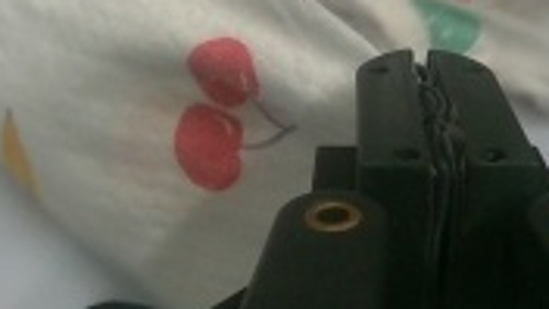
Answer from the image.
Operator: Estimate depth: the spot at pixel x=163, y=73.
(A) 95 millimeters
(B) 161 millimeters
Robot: B
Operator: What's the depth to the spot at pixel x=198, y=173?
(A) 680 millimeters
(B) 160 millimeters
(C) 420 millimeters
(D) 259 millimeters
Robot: B
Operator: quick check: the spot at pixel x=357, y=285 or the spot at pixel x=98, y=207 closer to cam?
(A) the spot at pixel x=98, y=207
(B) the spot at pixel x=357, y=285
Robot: B
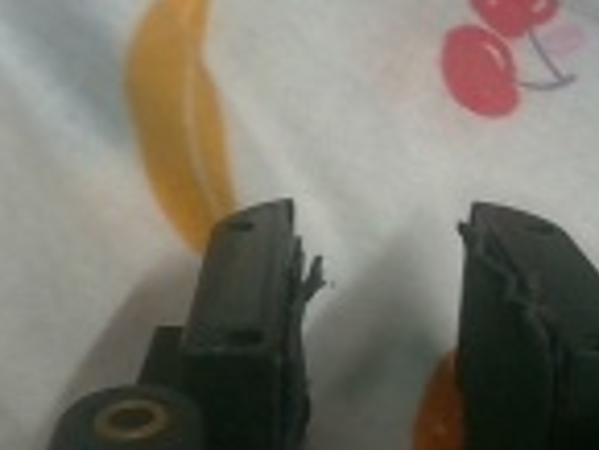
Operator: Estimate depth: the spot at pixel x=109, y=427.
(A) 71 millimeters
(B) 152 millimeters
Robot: A
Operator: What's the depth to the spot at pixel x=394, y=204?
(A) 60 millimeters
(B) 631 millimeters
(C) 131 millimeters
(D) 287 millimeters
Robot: C
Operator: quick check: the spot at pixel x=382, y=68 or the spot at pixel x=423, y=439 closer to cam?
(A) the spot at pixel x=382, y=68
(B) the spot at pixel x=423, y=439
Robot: B
